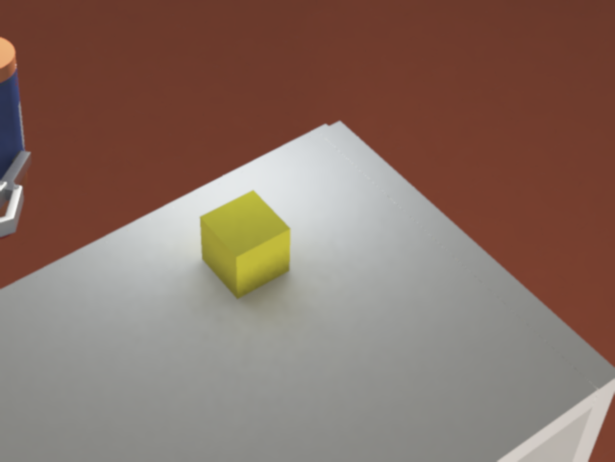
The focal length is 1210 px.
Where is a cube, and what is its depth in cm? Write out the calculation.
Position in the image: (245, 243)
Edges: (224, 204), (267, 282)
Apparent span = √((267 - 224)² + (282 - 204)²) = 89 px
Real span ≈ 5.1 cm
Depth = focal length · real span / apparent span = 1210 · 5.1 / 89 = 69.3 cm
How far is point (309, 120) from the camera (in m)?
2.682
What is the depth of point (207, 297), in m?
0.679
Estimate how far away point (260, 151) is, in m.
2.613
